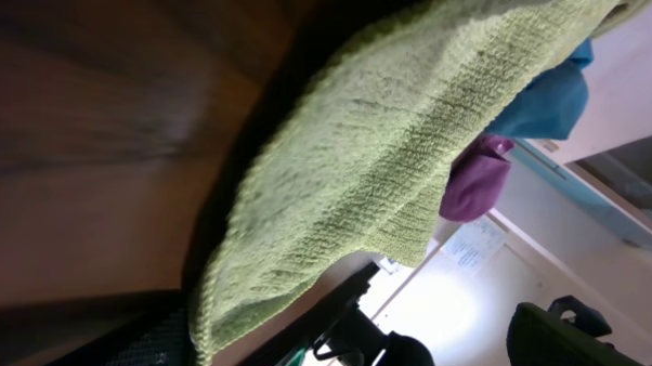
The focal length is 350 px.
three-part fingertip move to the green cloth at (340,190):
Left 0.1 centimetres, up 2.1 centimetres, forward 3.8 centimetres
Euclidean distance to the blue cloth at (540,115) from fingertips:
42.0 centimetres
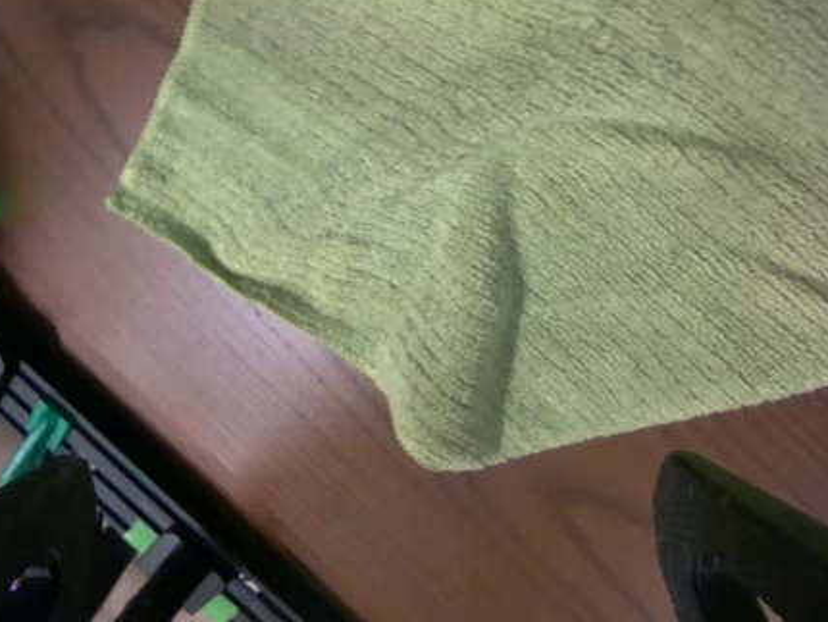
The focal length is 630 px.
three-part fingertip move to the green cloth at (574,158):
Right 7.4 centimetres, up 1.6 centimetres, forward 14.8 centimetres
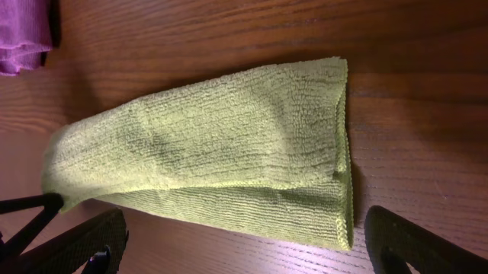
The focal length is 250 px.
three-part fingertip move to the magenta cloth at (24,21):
Left 25.8 centimetres, up 7.4 centimetres, forward 24.6 centimetres
